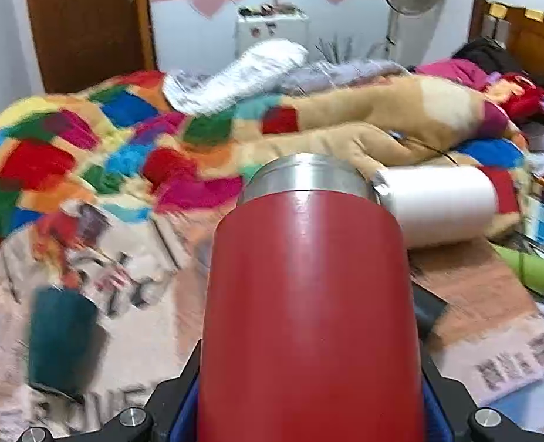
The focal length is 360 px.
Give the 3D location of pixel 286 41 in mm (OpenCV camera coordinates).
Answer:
(32, -580, 1067)

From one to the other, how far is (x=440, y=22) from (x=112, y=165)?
1.838m

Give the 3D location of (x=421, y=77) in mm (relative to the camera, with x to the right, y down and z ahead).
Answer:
(315, -321, 699)

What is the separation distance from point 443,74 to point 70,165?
131.1 centimetres

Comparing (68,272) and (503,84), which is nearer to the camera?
(68,272)

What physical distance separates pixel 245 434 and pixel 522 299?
37.0 centimetres

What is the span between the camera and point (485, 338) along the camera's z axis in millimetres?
285

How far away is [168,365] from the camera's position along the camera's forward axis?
29.4cm

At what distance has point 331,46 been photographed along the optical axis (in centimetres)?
204.9

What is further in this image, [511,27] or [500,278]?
[511,27]

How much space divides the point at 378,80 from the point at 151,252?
1.992 ft

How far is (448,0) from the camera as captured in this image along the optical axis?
151.2cm

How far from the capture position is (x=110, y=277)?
1.445ft

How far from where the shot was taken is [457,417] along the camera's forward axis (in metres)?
0.067

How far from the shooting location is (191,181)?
2.075ft

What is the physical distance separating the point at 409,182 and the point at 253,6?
1.930 metres

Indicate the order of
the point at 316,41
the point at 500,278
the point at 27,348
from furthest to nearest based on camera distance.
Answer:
the point at 316,41 > the point at 500,278 > the point at 27,348

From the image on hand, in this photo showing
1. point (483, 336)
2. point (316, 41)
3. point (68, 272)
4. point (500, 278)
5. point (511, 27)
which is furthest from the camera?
point (316, 41)

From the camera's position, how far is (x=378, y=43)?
2.071 m

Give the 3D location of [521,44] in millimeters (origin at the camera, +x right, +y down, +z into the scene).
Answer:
(986, -766, 1092)

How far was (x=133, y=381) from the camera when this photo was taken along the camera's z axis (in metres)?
0.284

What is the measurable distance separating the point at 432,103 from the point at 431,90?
1.33 inches

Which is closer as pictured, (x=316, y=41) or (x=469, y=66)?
(x=469, y=66)
